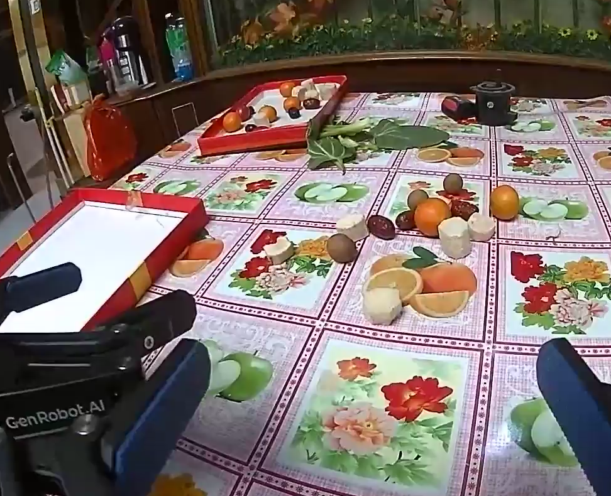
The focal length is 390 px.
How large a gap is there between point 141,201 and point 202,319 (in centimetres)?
23.4

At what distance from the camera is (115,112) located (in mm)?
1467

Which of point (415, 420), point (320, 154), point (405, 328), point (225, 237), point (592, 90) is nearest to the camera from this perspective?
point (415, 420)

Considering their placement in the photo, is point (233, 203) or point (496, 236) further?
point (233, 203)

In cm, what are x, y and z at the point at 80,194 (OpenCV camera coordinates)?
(-35.2, -7.7, 52.1)

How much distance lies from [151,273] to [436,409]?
0.922 ft

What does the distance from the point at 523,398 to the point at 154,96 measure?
1691 millimetres

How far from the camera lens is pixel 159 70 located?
1.56 m

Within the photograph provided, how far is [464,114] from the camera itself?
566 mm

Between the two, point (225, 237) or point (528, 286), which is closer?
point (528, 286)

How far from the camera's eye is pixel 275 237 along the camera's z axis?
0.39 m

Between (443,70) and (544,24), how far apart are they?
444mm

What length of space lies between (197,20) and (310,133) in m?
1.26

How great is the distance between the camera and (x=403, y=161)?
474 mm

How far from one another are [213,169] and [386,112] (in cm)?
31.2

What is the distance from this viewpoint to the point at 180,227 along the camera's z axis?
39.3cm

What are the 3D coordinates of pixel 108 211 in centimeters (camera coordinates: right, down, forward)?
(-28.4, -4.8, 50.1)

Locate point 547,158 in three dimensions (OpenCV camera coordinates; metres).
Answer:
(0.310, -0.116, 0.421)

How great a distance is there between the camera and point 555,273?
0.883 feet

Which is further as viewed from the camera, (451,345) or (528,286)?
(528,286)

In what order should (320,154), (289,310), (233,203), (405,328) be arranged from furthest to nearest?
(320,154)
(233,203)
(289,310)
(405,328)

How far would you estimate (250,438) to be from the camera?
21.7 cm

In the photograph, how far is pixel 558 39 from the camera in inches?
39.63
